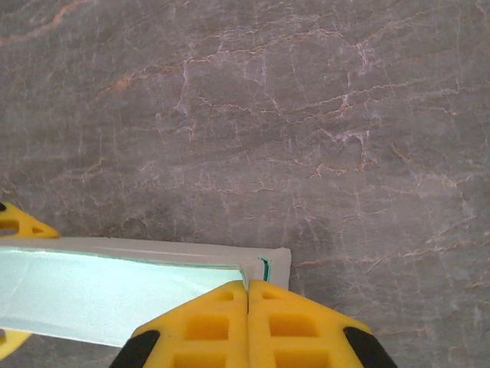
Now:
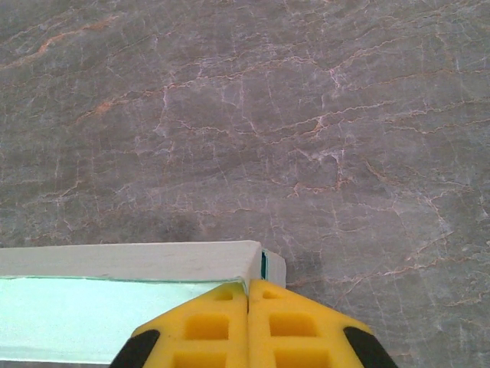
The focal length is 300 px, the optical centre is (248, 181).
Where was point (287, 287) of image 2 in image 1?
[308, 265]
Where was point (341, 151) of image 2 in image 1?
[366, 132]
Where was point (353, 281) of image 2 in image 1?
[373, 261]
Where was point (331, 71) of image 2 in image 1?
[359, 46]
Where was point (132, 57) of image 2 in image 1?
[150, 29]
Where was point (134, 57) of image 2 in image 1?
[151, 28]
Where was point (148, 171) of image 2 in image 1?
[171, 149]
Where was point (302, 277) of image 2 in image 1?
[323, 257]
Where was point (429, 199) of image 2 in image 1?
[454, 183]
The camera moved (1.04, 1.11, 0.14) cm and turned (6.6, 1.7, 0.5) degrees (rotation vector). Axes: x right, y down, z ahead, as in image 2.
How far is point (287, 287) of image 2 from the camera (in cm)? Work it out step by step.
In image 1: (308, 265)
Lens distortion: small
Corrected for the turn = (308, 265) rotated by (-6.6, -1.7, -0.5) degrees = (302, 303)
Shift in y = 303 − 287 = 16 px
Pixels from centre = 303 − 181 = 122 px
Depth = (focal length × move down − pixels from centre × move ahead) ÷ shift = (300 × 1.11 − 122 × 0.14) ÷ 16 = (333 − 17.08) ÷ 16 = 315.92 ÷ 16 = 19.7 cm
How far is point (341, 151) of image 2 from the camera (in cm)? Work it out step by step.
In image 1: (366, 132)
Lens distortion: small
Corrected for the turn = (366, 132) rotated by (-6.6, -1.7, -0.5) degrees = (354, 166)
Shift in y = 166 − 151 = 15 px
Pixels from centre = 166 − 181 = -15 px
Depth = (focal length × move down − pixels from centre × move ahead) ÷ shift = (300 × 1.11 − (-15) × 0.14) ÷ 15 = (333 − (-2.1)) ÷ 15 = 335.1 ÷ 15 = 22.3 cm
